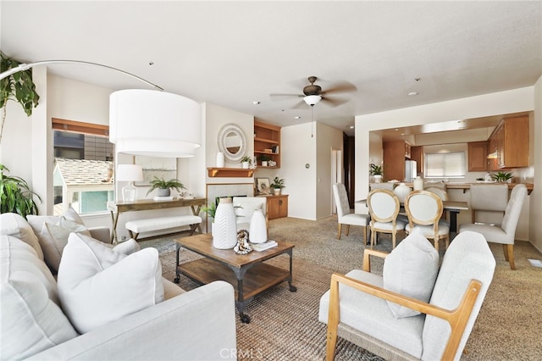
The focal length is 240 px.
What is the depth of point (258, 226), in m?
2.359
